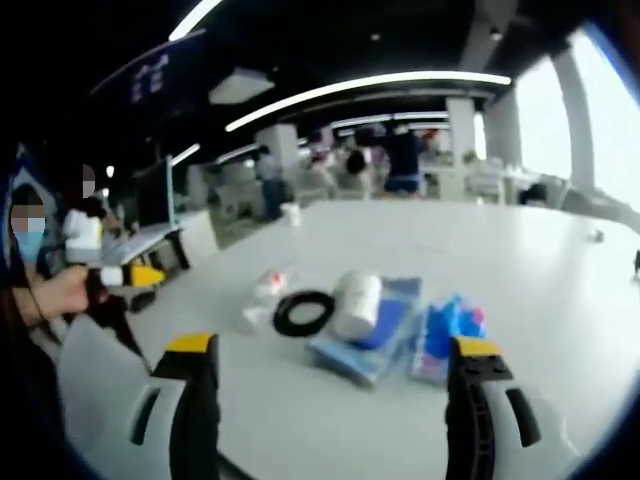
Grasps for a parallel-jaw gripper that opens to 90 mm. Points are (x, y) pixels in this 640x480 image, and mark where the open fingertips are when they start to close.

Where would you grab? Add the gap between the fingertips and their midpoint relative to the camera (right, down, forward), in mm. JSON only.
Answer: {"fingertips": [[329, 306], [386, 306]], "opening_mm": 82, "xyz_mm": [39, 89, 289]}

